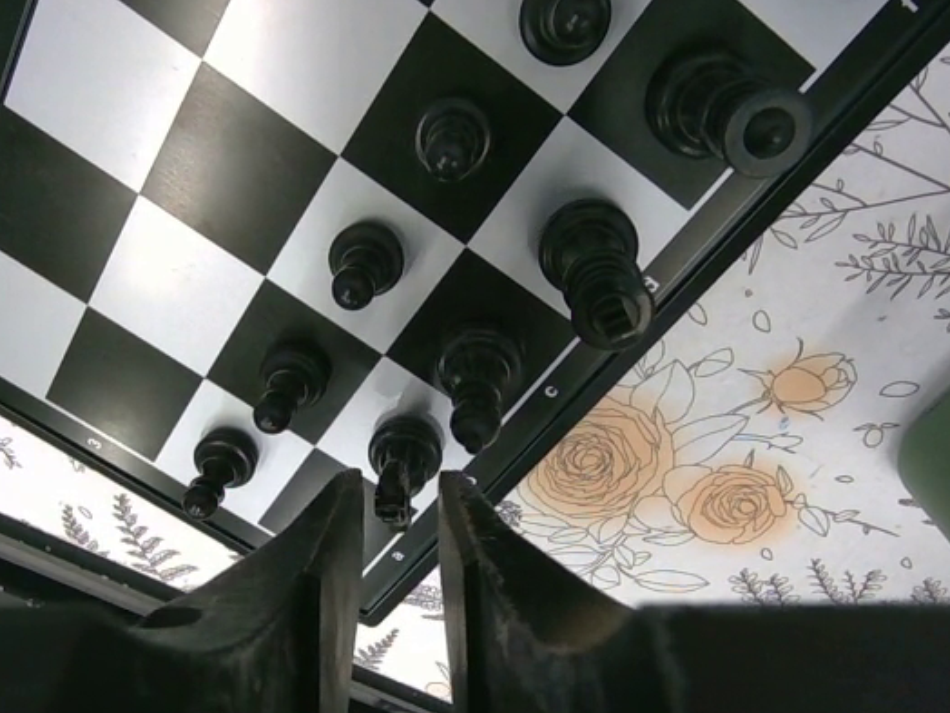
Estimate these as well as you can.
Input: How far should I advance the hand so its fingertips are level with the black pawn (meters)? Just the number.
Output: 0.016
